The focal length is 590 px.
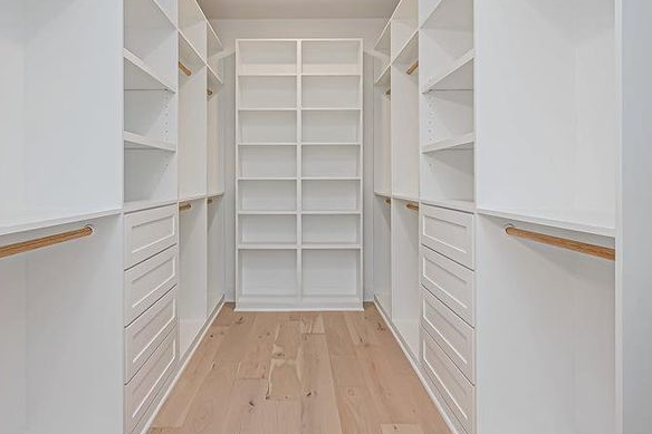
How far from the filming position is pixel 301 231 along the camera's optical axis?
4.80 m

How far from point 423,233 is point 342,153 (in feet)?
6.48

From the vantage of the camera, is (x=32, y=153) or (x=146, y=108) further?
(x=146, y=108)

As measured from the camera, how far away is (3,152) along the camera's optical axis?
193cm

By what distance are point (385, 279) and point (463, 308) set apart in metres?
2.65

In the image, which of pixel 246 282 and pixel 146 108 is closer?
pixel 146 108

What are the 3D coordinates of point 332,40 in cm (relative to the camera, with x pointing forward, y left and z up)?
(458, -5, 140)

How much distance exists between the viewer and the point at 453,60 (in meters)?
3.05

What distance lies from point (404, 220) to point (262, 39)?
1.84 m

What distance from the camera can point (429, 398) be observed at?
2.82 m

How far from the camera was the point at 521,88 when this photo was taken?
2.17 metres

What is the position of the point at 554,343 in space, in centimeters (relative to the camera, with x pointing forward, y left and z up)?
(221, -82, -45)

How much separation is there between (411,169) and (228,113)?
5.77 ft

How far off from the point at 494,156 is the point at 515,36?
450 mm

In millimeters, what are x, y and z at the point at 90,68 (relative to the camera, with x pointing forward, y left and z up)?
(2019, 834, 527)

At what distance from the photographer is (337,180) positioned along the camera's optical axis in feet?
15.4

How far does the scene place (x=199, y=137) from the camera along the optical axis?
3845mm

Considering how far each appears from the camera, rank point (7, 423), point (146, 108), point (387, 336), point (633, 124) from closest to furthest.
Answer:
point (633, 124)
point (7, 423)
point (146, 108)
point (387, 336)

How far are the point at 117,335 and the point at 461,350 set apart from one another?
1.30 metres

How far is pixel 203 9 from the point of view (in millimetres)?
4682

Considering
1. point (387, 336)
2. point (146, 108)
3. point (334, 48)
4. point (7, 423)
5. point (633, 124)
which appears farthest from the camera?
point (334, 48)

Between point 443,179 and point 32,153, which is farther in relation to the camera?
point 443,179

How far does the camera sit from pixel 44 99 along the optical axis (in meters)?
2.02
